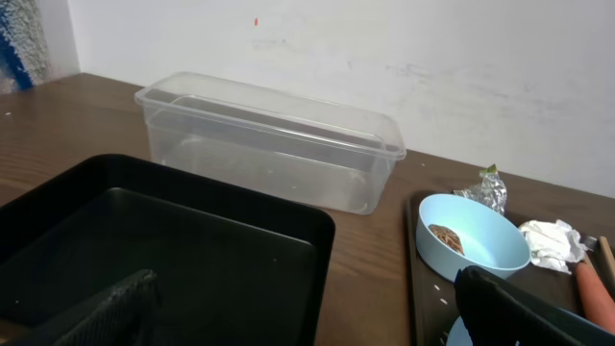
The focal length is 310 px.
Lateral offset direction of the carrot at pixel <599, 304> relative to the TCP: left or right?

right

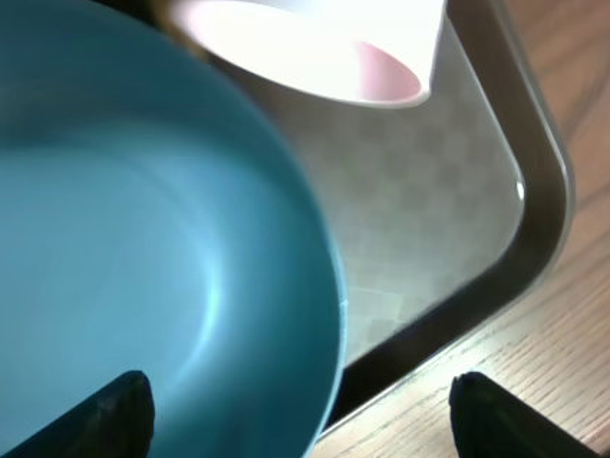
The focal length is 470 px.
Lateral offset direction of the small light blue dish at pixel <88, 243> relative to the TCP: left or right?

left

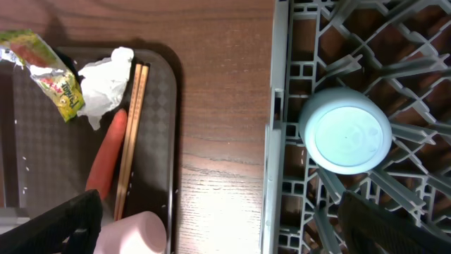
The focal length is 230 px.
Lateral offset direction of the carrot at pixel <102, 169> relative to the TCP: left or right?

left

